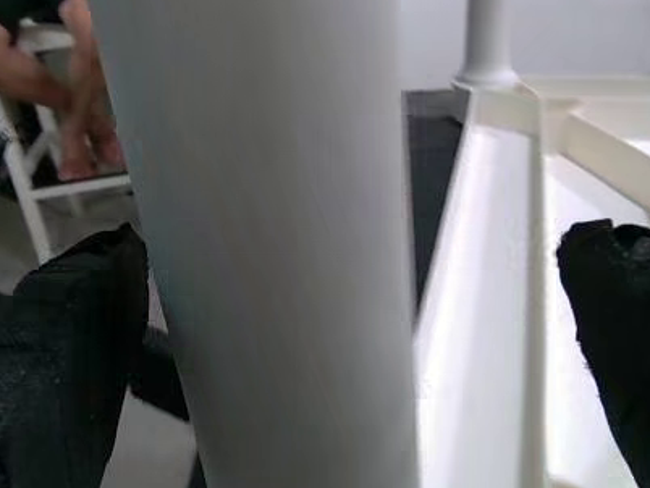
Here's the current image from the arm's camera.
- depth to the spot at pixel (304, 296) (centimeters): 8.3
- estimated depth of the spot at pixel (558, 102) (centimeters): 45.9
- the spot at pixel (589, 320) z-depth (centimeters): 9.3
- more distant of the spot at pixel (295, 485) / the spot at pixel (261, 160): spot at pixel (295, 485)
- the spot at pixel (215, 241) camera range (centimeters): 7.9
